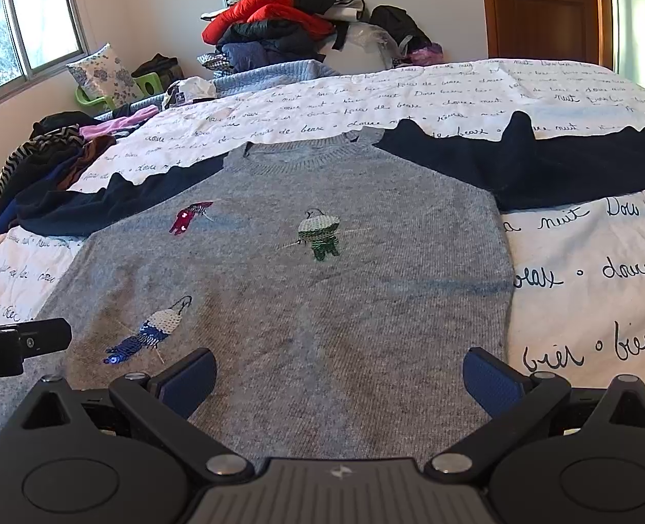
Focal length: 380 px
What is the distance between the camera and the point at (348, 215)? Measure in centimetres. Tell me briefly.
Around 32.2cm.
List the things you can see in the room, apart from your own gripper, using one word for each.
Sweater, bed, clothes, window, door, cushion
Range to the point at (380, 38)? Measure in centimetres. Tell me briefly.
Close to 186.5cm.
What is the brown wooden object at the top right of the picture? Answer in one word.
Door
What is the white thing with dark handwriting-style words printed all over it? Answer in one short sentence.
It is a bed cover.
